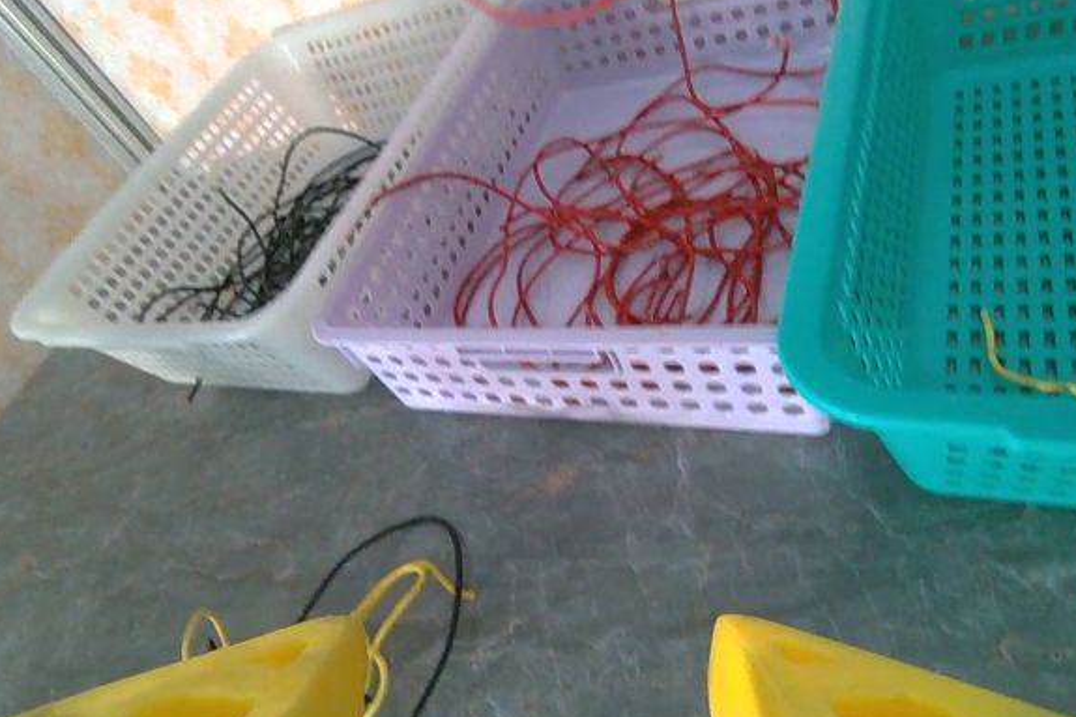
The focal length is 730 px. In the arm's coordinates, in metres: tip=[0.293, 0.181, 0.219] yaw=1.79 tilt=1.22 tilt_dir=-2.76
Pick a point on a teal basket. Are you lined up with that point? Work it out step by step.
Teal basket: pixel (968, 193)
Spot straight below the gripper: below the picture
Error right in the picture ≈ 0.153 m
Error up in the picture ≈ 0.277 m
Picture right, in the arm's axes = (cos(yaw), sin(yaw)) = (cos(1.79), sin(1.79)) = (-0.217, 0.976)
Picture up, in the arm's axes = (-sin(yaw), cos(yaw)) = (-0.976, -0.217)
Move = error right * picture right + error up * picture up = 0.153 * (-0.217, 0.976) + 0.277 * (-0.976, -0.217) = (-0.304, 0.089) m
Target = tip + move = (0.293, 0.181) + (-0.304, 0.089) = (-0.011, 0.270) m
Distance to move = sqrt((-0.304)^2 + 0.089^2) = 0.317 m
Lined up (within 0.02 m)? 0.317 >= 0.02, so no
